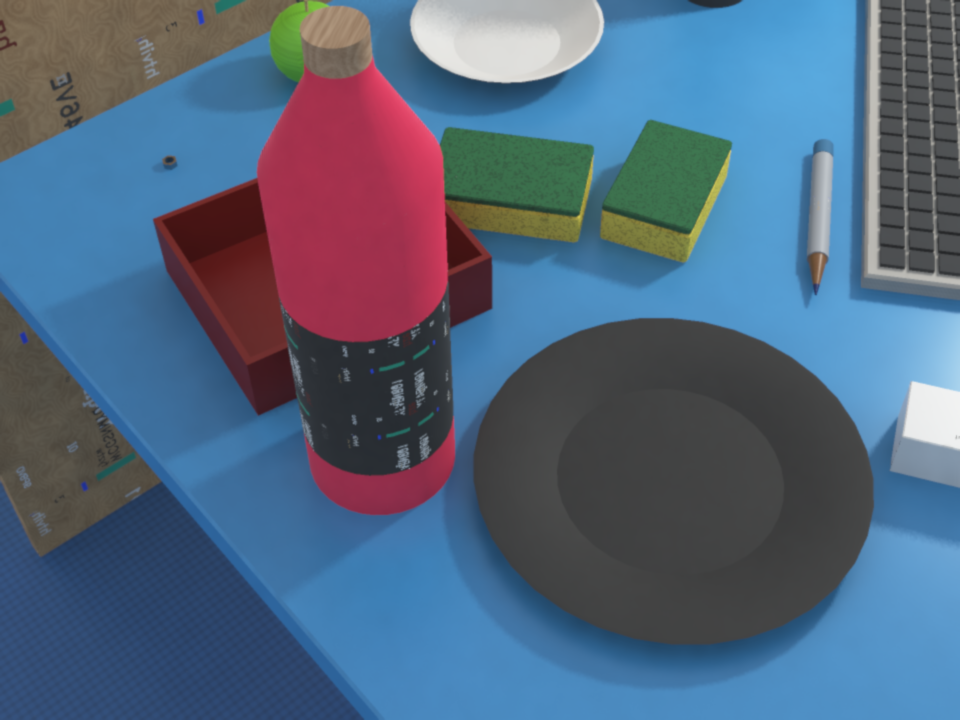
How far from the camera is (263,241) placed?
938 millimetres

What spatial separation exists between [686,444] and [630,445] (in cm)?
3.4

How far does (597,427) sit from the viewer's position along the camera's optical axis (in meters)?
0.832

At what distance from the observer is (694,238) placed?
36.36 inches

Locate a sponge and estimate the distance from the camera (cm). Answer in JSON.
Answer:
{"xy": [665, 190], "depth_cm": 92.2}

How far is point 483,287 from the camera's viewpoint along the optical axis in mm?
879

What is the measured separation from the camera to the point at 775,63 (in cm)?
106.1

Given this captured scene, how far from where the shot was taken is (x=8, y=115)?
1228 millimetres

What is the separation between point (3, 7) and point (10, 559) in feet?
2.389

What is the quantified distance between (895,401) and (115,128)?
59.1 cm

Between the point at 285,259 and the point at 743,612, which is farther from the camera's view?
the point at 743,612

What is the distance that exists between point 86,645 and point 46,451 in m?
0.227

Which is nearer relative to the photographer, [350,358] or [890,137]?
[350,358]

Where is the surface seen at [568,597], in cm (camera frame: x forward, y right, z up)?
(74.5, 4.8, -12.9)

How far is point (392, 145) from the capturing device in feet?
2.014

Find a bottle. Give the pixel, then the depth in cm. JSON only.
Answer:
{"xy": [361, 273], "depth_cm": 64.1}

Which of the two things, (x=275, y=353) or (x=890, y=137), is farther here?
(x=890, y=137)

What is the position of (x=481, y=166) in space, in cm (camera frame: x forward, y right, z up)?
(94.3, 0.1, 13.3)

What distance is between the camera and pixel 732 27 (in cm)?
109.1
